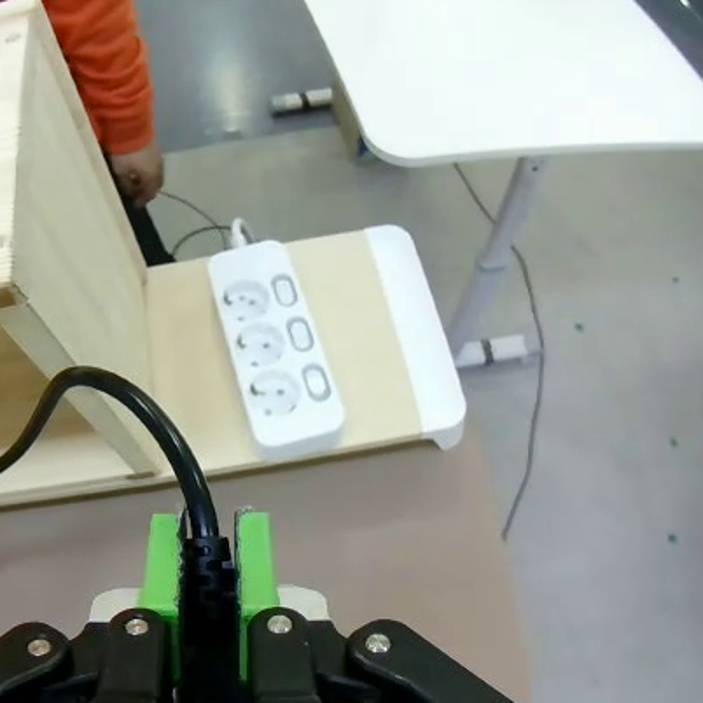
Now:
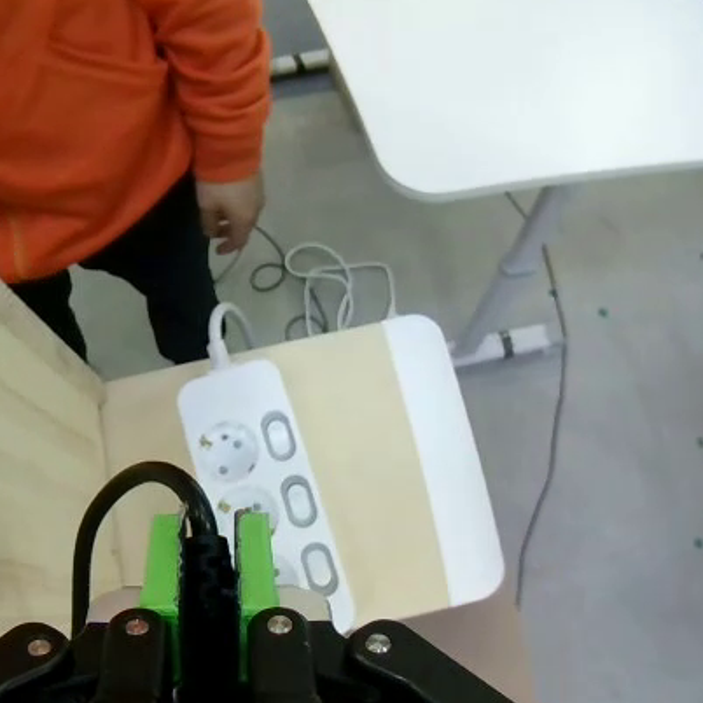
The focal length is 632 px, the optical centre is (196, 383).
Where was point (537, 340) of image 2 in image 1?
[516, 348]
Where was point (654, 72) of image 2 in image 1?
[601, 77]
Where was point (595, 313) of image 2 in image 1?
[572, 327]
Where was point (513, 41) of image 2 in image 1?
[479, 51]
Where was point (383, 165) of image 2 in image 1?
[370, 137]
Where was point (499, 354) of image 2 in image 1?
[480, 360]
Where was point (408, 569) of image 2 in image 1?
[388, 404]
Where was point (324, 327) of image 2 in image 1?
hidden
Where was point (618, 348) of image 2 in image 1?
[593, 359]
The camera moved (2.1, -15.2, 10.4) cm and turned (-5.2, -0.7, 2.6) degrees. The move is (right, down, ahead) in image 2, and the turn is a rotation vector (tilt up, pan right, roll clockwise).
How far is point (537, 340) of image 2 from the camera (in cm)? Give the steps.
In image 1: (516, 348)
Lens distortion: too large to triangulate
Depth by eye ≈ 131.0 cm
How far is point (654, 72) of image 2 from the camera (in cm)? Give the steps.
In image 1: (601, 77)
Lens distortion: too large to triangulate
Depth by eye ≈ 52.3 cm
